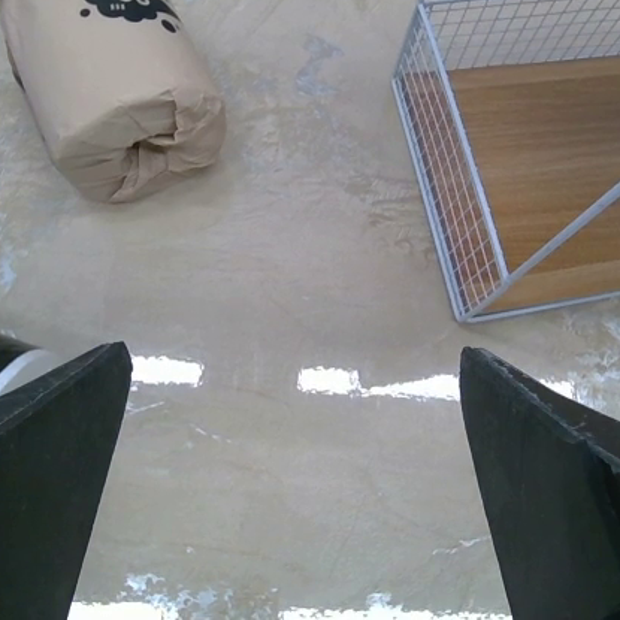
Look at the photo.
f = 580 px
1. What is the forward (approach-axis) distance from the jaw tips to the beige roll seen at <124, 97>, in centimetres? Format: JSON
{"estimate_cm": 19.4}
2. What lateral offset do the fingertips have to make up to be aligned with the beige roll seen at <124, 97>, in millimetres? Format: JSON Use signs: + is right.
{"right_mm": -97}
